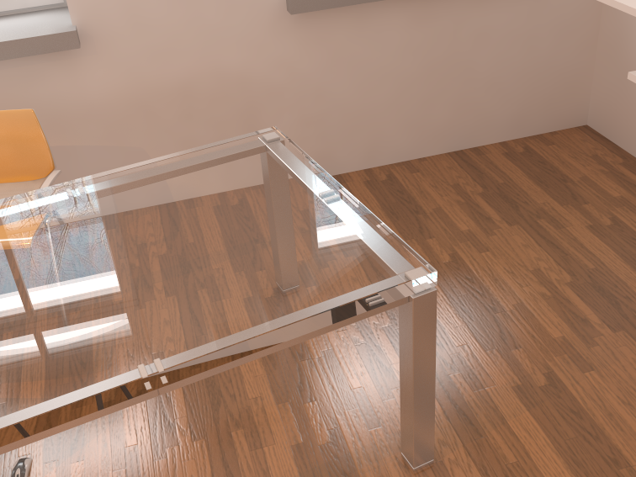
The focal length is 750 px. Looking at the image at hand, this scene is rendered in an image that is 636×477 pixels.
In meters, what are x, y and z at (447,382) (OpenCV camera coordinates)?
(0.46, 0.51, 2.68)

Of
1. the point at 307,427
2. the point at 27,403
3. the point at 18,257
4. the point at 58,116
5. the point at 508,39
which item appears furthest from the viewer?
the point at 508,39

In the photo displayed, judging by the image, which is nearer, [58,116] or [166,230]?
[166,230]

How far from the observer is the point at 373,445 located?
8.08ft

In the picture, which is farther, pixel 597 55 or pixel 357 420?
pixel 597 55

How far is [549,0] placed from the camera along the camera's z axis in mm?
3830

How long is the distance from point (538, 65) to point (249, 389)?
2.44 meters

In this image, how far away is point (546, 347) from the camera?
110 inches

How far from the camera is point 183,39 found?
341 centimetres

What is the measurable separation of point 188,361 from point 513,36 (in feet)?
9.34

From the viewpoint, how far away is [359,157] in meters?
4.01

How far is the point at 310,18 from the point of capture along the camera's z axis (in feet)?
11.6

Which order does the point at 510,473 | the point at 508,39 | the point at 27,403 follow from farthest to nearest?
the point at 508,39 > the point at 510,473 > the point at 27,403

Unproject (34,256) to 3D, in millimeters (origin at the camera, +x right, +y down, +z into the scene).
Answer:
(-829, 52, 2173)

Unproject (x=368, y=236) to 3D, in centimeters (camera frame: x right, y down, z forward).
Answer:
(15, -1, 214)

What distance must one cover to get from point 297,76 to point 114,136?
3.07 feet

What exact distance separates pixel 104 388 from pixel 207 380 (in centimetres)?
109

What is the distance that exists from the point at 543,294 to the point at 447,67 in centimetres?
140

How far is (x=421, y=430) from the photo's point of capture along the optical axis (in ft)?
7.47

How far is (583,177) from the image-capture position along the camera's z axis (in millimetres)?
3808

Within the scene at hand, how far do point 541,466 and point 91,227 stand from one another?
1578 mm

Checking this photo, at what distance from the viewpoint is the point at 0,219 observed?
237 centimetres

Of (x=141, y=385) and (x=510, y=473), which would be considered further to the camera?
(x=510, y=473)
